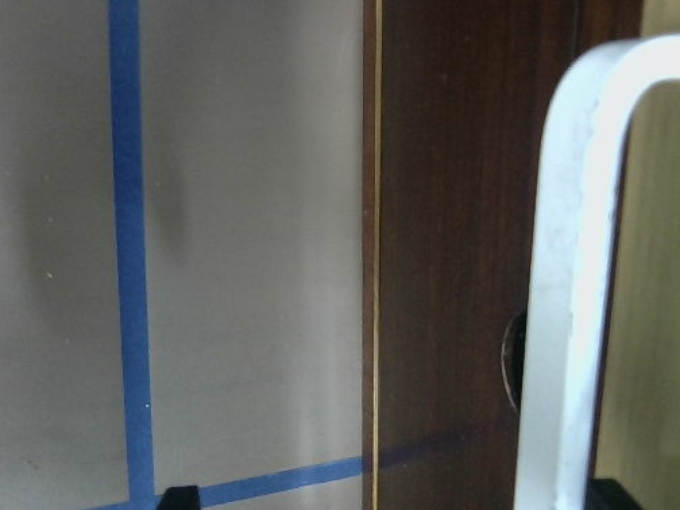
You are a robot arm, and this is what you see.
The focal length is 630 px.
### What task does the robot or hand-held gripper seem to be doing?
Probably pulling or pushing a handle

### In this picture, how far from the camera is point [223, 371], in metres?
Roughly 0.26 m

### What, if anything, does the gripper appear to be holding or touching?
Possibly the pale curved bar

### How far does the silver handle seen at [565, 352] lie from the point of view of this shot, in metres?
Roughly 0.12 m

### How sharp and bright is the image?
Rather dim and slightly soft

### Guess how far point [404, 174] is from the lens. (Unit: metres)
Roughly 0.24 m

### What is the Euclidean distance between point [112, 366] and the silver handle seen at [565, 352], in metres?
Roughly 0.18 m

